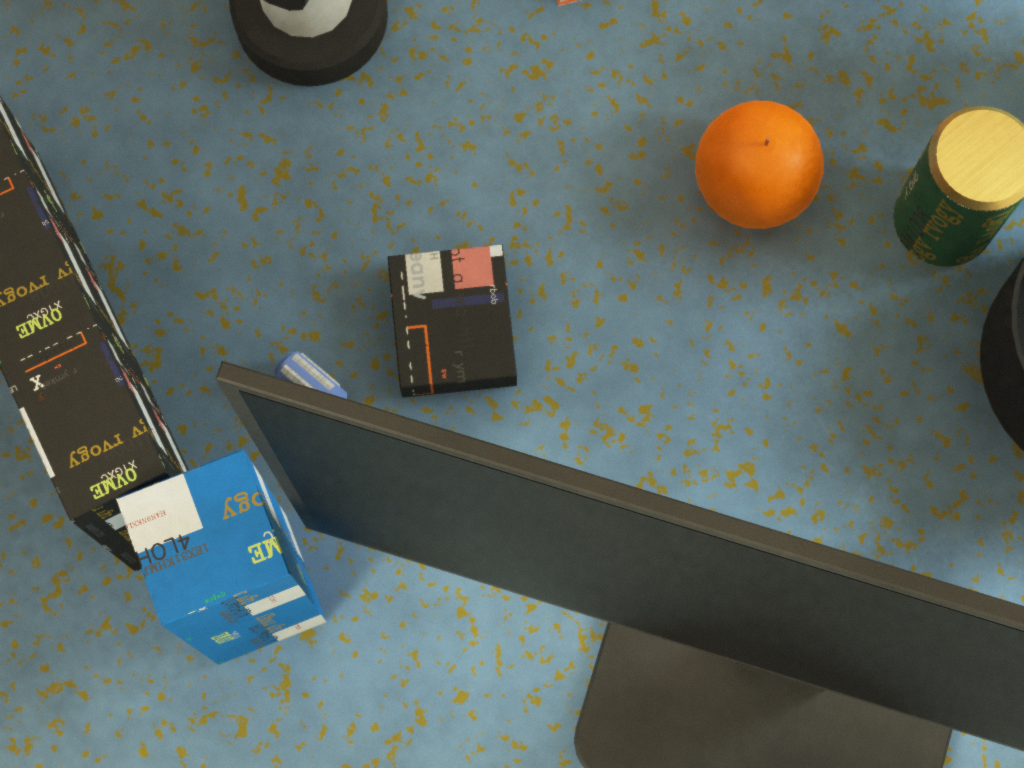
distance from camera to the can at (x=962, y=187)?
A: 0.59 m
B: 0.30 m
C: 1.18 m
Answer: C: 1.18 m
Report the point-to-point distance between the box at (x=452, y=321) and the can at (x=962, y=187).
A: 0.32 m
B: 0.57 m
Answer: A: 0.32 m
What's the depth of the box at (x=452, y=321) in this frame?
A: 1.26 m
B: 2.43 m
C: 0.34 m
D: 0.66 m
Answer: A: 1.26 m
